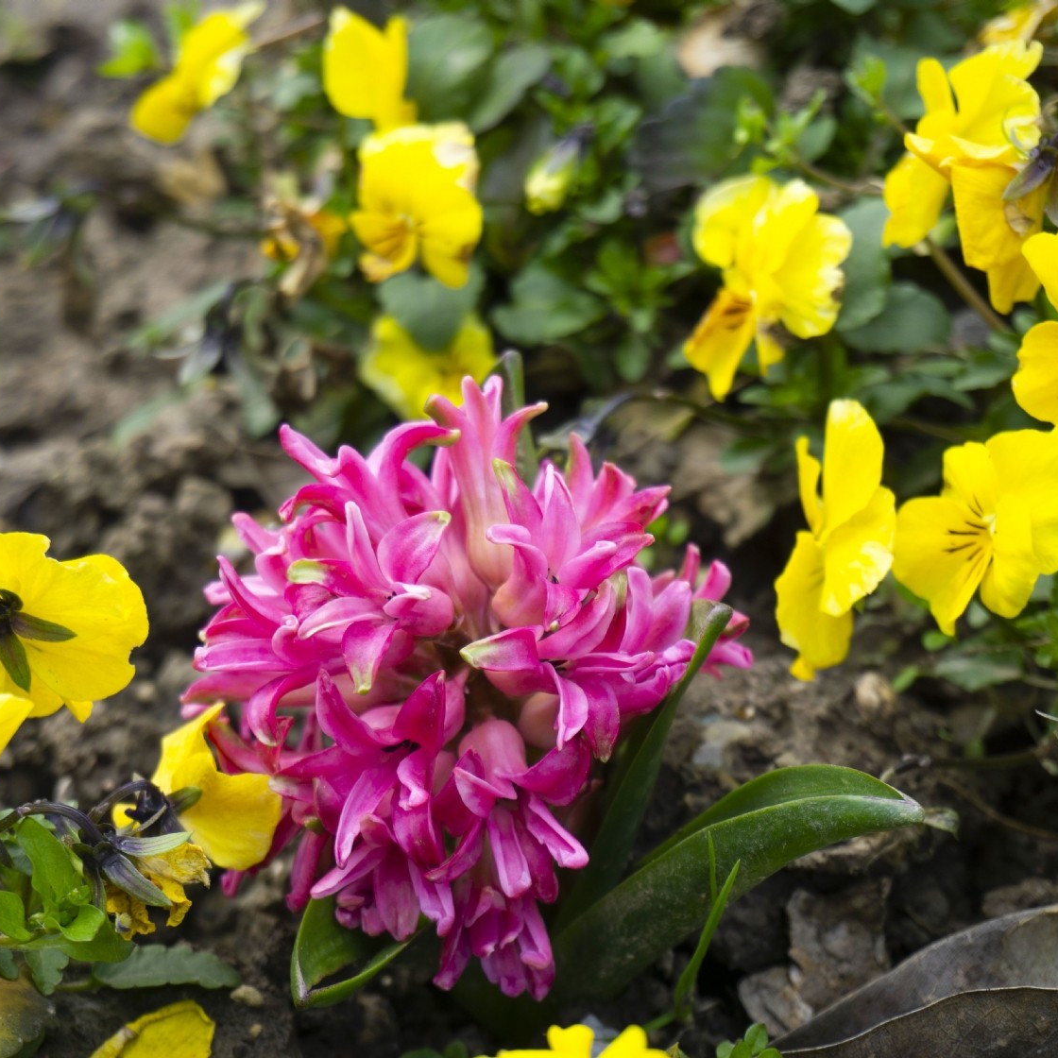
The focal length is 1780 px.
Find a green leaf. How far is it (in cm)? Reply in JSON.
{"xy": [741, 838], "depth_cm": 27.6}
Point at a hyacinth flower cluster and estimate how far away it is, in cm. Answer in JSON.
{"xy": [448, 673], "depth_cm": 29.9}
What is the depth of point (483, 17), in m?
0.46
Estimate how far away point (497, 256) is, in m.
0.44
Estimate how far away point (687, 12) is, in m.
0.46
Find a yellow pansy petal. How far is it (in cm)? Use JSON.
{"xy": [810, 609], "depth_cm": 31.1}
